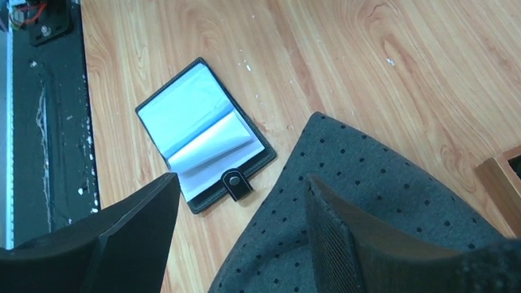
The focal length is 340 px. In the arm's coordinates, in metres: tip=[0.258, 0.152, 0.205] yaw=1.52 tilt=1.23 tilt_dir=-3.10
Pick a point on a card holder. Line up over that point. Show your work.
Card holder: at (211, 143)
Going straight down, the gripper lands at: (289, 222)
Error right in the image ~ -0.082 m
Error up in the image ~ 0.085 m
Image right, in the arm's axes = (cos(yaw), sin(yaw)) = (cos(1.52), sin(1.52)) = (0.051, 0.999)
Image up, in the arm's axes = (-sin(yaw), cos(yaw)) = (-0.999, 0.051)
Move = error right * image right + error up * image up = -0.082 * (0.051, 0.999) + 0.085 * (-0.999, 0.051) = (-0.089, -0.078) m
Goal = tip + move = (0.258, 0.152) + (-0.089, -0.078) = (0.169, 0.074) m
Distance to move = sqrt((-0.089)**2 + (-0.078)**2) = 0.118 m
Lined up already (within 0.02 m)? 0.118 >= 0.02, so no
